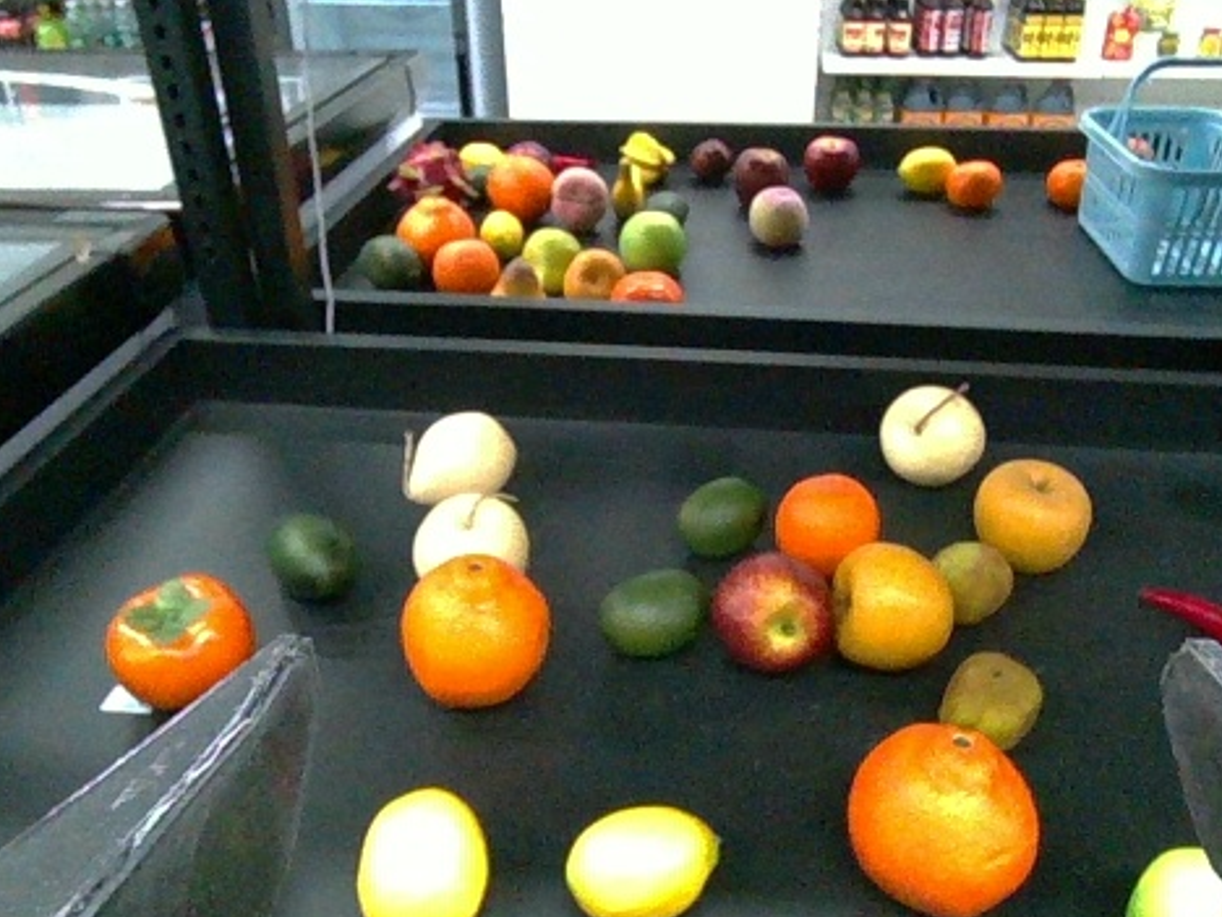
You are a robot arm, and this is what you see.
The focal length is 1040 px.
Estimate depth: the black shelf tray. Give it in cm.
71.0
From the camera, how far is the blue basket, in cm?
122.8
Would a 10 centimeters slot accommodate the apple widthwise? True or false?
True
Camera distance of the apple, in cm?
70.2
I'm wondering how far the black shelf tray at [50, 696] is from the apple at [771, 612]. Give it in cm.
49.8
